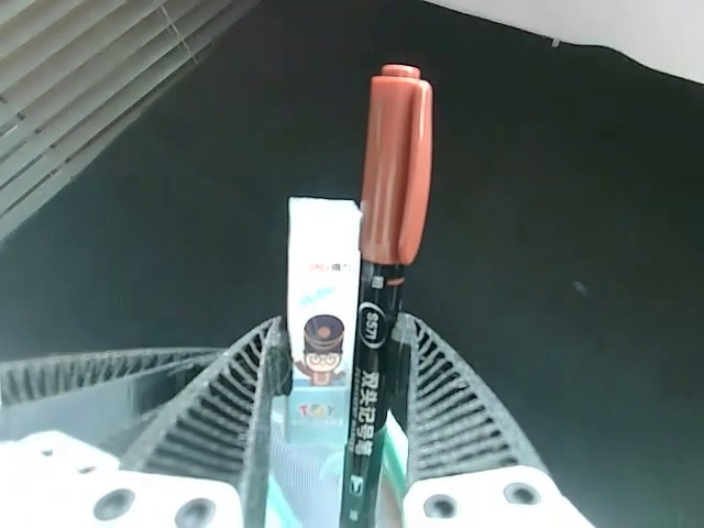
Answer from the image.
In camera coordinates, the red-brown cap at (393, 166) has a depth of 4 inches.
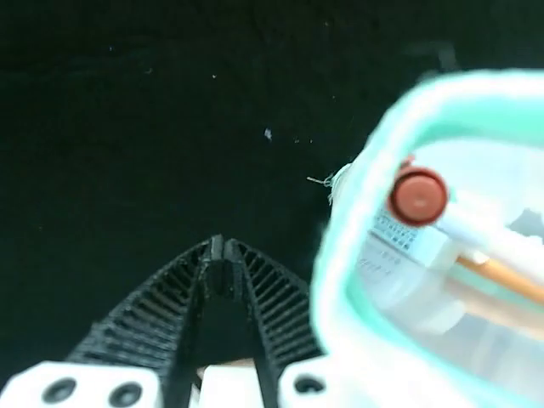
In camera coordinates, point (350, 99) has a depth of 10 inches.
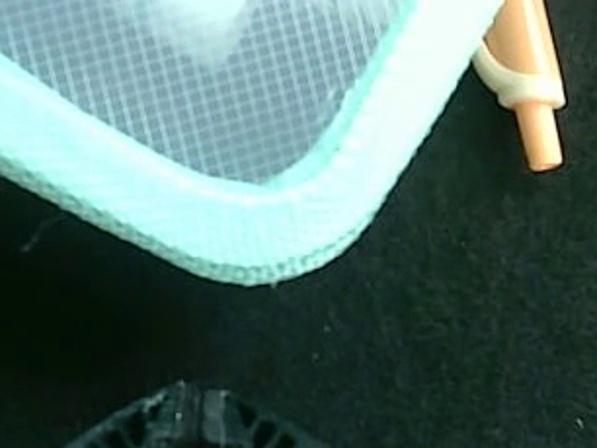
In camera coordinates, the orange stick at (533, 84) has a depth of 7 inches.
